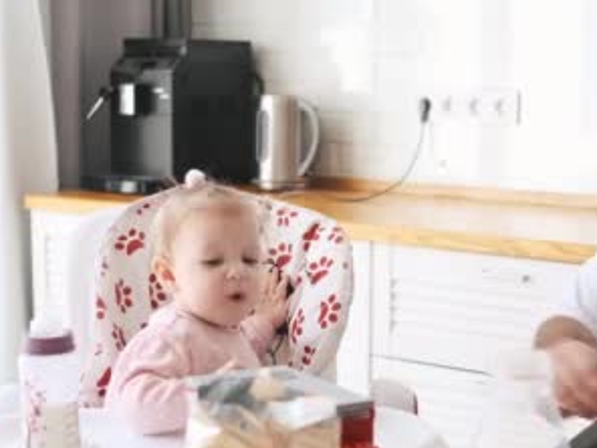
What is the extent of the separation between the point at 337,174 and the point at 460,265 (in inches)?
38.0

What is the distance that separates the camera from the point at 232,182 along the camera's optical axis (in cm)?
362

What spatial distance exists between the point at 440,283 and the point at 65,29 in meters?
1.42

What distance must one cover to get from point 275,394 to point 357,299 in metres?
1.97

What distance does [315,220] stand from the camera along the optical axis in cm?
209

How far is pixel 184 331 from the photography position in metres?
1.84

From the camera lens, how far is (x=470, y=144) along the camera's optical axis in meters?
3.36

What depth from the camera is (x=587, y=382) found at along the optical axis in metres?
1.56

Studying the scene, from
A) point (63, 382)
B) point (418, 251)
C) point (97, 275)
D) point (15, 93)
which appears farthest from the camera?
point (15, 93)

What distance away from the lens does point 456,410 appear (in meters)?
2.77

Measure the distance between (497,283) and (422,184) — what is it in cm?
82

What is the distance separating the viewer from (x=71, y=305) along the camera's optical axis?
6.66 ft

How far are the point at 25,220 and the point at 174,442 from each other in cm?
190

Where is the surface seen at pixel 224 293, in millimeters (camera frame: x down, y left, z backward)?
(101, 106, -1842)

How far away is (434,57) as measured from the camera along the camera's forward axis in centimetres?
341

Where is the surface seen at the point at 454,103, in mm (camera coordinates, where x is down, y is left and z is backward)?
(-319, -416, -3372)

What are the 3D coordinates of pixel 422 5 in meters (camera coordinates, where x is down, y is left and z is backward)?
(-0.59, -0.33, -3.41)

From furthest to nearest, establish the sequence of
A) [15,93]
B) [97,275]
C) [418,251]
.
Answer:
[15,93], [418,251], [97,275]

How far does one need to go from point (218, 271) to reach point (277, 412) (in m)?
0.95

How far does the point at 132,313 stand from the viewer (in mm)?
2028

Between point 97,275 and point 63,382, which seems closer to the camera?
point 63,382

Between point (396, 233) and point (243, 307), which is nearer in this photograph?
point (243, 307)

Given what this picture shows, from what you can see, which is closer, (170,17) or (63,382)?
(63,382)
